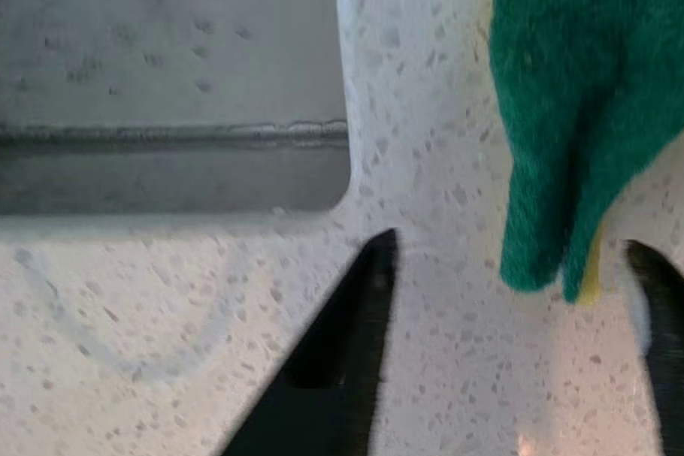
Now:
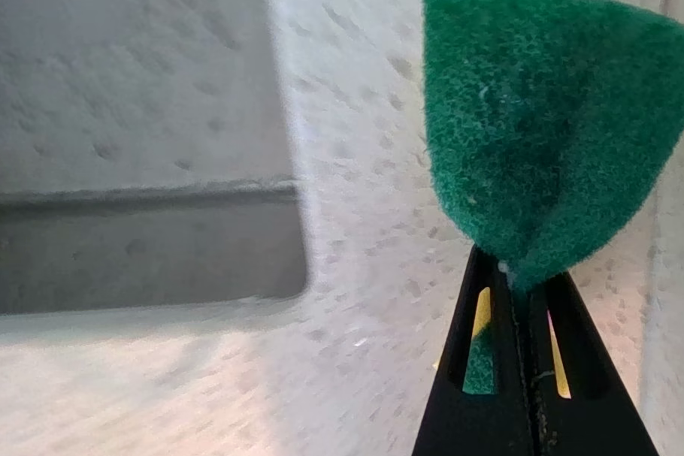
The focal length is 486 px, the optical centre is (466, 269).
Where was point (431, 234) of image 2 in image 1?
[482, 137]
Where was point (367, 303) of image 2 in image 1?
[410, 209]
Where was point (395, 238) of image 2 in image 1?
[444, 139]
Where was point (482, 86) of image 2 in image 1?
out of view
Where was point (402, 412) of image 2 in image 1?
[440, 333]
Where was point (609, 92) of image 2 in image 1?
out of view
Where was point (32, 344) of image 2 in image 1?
[64, 238]
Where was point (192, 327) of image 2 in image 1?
[226, 229]
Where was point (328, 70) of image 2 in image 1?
out of view
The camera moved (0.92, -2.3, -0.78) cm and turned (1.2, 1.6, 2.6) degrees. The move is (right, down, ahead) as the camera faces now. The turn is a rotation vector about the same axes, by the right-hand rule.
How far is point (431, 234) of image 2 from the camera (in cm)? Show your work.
Same point in image 1: (482, 137)
Lens distortion: small
Without the rotation = (482, 137) rotated by (-1.2, -1.6, -2.6) degrees = (463, 148)
Parallax in y = 148 − 234 = -86 px
Pixels from centre = 148 − 269 = -121 px
Depth = (focal length × move down − pixels from centre × move ahead) / parallax = (486 × (-2.3) − (-121) × (-0.78)) / (-86) = (-1117.8 − 94.38) / (-86) = -1212.18 / (-86) = 14.1 cm
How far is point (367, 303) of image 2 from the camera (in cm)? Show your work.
Same point in image 1: (410, 209)
Lens distortion: small
Without the rotation = (410, 209) rotated by (-1.2, -1.6, -2.6) degrees = (394, 222)
Parallax in y = 222 − 303 = -81 px
Pixels from centre = 222 − 269 = -47 px
Depth = (focal length × move down − pixels from centre × move ahead) / parallax = (486 × (-2.3) − (-47) × (-0.78)) / (-81) = (-1117.8 − 36.66) / (-81) = -1154.46 / (-81) = 14.3 cm
